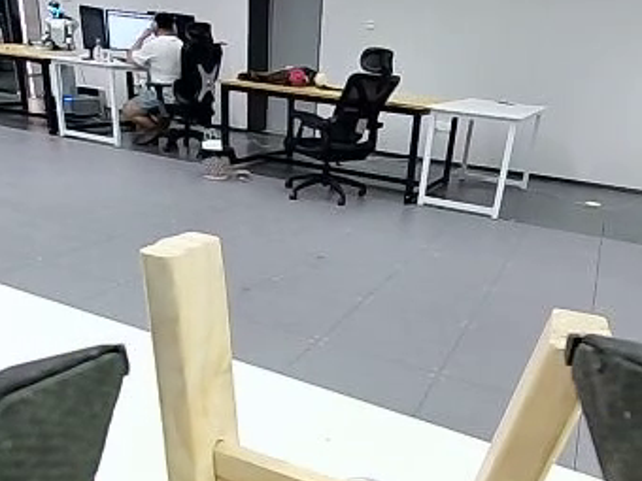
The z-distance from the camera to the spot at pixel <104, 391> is 9 centimeters.
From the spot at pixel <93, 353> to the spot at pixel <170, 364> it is 9 centimeters.
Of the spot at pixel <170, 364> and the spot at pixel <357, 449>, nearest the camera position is the spot at pixel <170, 364>.
